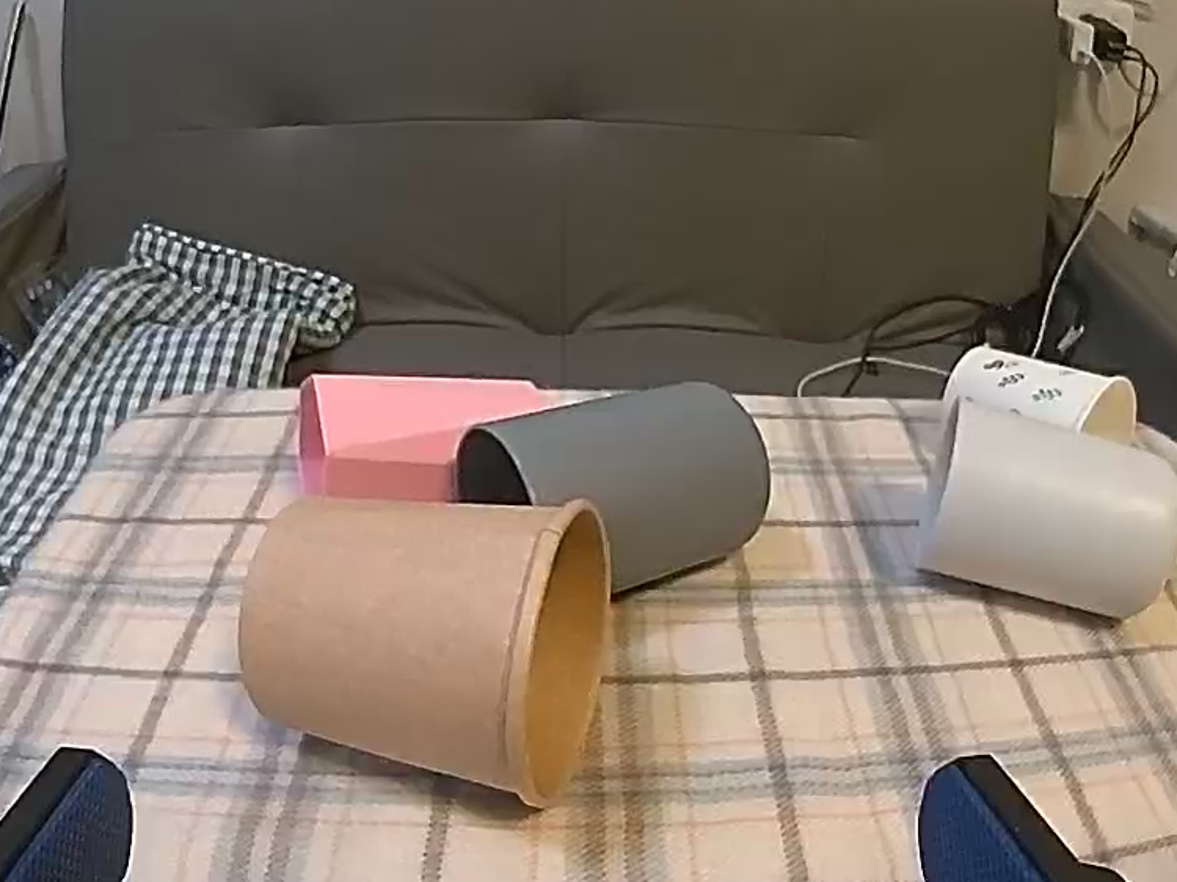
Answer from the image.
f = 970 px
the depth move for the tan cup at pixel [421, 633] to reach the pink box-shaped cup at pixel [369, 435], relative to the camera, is farther
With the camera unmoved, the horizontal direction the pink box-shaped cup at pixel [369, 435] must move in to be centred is right.
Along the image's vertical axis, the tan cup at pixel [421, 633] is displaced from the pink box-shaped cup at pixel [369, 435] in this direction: down.
